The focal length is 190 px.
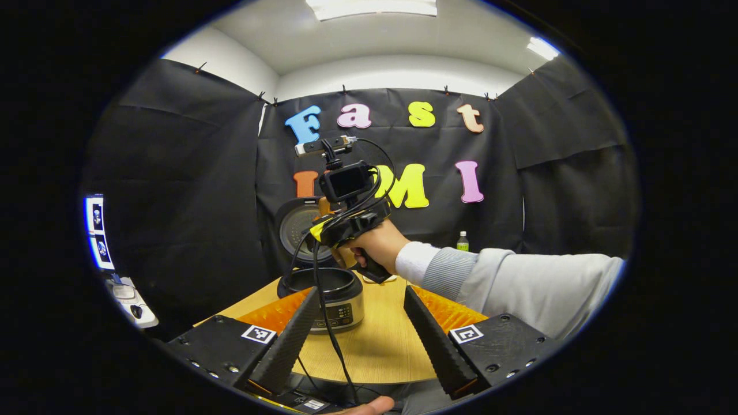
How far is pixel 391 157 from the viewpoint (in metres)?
1.103

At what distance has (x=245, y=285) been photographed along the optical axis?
840 millimetres

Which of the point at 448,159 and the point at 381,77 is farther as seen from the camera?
the point at 381,77

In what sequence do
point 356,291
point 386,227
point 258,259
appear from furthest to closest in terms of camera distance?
point 258,259 > point 356,291 > point 386,227

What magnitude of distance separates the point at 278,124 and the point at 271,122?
71 millimetres

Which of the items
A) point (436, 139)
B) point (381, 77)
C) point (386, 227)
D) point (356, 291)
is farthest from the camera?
point (381, 77)

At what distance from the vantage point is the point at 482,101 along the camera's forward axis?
1.035 meters

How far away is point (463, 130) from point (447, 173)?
40.1cm

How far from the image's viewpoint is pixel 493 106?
1016 millimetres

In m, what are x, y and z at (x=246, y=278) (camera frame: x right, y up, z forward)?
(-0.747, -0.466, 0.855)

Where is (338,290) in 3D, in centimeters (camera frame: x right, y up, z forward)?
(-7.2, -21.0, 38.0)

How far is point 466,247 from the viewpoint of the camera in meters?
0.805

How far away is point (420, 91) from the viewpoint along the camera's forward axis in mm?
1078

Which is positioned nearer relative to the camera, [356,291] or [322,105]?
[356,291]

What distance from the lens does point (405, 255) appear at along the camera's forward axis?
226 mm

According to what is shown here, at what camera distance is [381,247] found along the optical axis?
0.255 m

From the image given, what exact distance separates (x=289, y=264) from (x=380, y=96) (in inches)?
57.17

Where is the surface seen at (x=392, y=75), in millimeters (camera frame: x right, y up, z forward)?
(201, 1347, 1186)

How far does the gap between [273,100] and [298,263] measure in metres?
1.481

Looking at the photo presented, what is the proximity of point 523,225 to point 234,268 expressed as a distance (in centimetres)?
190.2

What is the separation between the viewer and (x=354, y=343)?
1.083 feet

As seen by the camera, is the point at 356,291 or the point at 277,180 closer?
the point at 356,291

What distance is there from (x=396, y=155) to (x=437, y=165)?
26.6 centimetres
